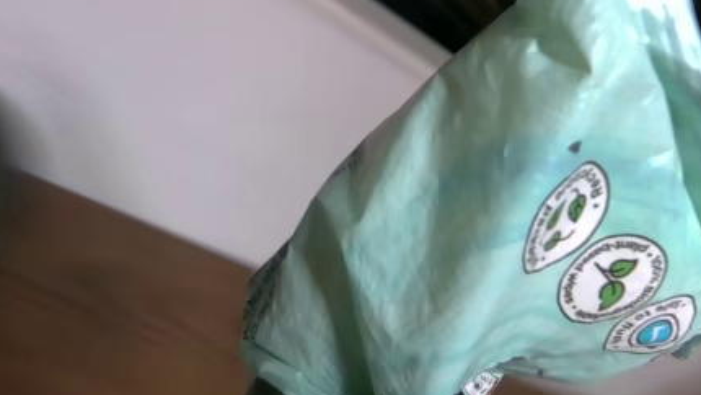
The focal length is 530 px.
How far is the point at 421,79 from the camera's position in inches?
21.25

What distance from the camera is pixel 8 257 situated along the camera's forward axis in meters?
0.54

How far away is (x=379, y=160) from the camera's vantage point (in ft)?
0.26

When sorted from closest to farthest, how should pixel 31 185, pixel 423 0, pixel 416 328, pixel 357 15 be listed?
pixel 416 328 < pixel 357 15 < pixel 423 0 < pixel 31 185

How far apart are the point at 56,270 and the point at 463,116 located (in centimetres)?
59.5

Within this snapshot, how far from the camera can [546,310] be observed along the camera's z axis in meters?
0.08

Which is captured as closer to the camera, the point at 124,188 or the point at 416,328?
the point at 416,328

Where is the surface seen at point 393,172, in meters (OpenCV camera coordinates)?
(0.006, -0.004, 0.076)

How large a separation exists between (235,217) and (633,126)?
623 mm

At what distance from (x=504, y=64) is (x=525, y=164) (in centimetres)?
1.5

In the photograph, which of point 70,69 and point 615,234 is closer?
point 615,234

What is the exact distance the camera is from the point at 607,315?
8.7cm

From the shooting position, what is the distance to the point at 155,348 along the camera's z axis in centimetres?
57.8

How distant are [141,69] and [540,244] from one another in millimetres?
525

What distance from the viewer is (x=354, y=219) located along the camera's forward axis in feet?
0.25

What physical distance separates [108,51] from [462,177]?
1.715 feet

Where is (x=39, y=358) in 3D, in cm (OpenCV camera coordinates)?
(-29.7, 15.4, 49.8)

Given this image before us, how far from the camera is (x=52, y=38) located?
49.9cm

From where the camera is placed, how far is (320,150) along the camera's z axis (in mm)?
599

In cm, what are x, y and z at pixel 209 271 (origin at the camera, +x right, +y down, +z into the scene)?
(-18.3, 9.6, 68.6)

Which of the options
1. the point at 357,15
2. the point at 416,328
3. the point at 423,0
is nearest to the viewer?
the point at 416,328

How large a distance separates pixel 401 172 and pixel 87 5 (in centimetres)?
50.4

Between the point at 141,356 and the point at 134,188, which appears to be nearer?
the point at 141,356
